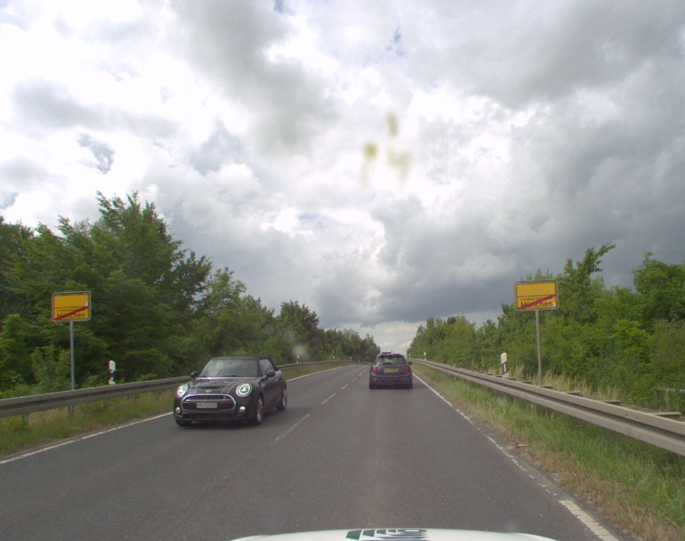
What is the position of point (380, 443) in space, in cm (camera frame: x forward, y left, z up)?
(751, -63, -273)

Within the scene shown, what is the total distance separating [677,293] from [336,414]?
33.3ft

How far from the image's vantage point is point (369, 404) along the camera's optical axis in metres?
13.5

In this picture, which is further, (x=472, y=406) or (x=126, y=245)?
(x=126, y=245)

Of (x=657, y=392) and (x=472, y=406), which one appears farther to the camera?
(x=472, y=406)

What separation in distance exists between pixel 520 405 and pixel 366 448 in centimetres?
439

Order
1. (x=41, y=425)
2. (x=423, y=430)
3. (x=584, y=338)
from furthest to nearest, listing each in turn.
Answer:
(x=584, y=338)
(x=41, y=425)
(x=423, y=430)

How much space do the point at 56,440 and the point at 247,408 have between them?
3386mm

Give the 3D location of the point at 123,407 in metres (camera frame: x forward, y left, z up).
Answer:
(12.46, 5.45, -3.44)

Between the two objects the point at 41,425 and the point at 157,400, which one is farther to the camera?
the point at 157,400

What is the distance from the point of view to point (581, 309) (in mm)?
18588

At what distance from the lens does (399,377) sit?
18273mm

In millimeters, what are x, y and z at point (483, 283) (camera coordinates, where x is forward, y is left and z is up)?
(11356, -3345, -330)

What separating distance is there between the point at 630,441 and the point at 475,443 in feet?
7.56

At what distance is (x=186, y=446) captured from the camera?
7862mm

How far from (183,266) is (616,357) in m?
17.1

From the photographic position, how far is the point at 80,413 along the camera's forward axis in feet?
37.4

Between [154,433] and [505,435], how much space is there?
21.2 ft

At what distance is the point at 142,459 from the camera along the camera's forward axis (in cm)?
693

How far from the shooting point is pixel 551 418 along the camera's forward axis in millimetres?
7702

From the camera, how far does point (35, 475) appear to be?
6.24 m

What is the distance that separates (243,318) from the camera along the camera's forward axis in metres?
37.4

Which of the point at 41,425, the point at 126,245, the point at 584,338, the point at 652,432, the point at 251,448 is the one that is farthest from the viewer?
the point at 126,245
